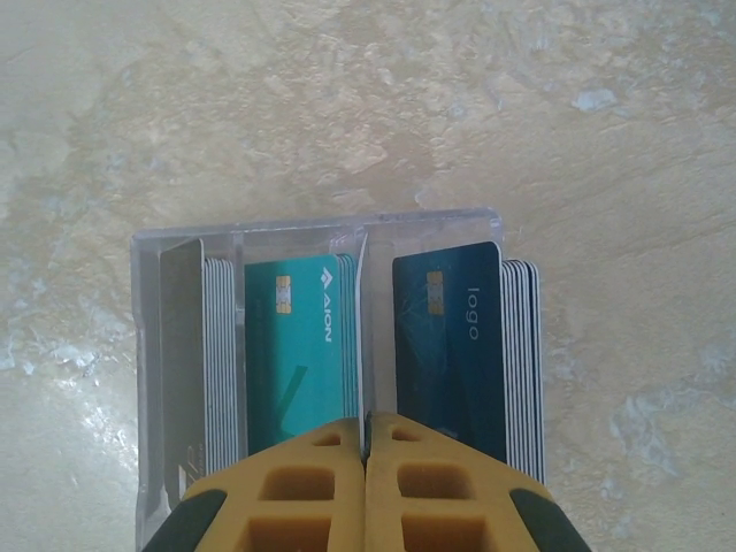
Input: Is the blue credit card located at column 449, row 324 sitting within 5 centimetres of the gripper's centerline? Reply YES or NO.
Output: YES.
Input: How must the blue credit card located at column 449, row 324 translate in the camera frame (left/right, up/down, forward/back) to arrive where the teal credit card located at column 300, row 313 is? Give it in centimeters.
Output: Left: 3.8 centimetres; up: 0.2 centimetres; forward: 1.0 centimetres.
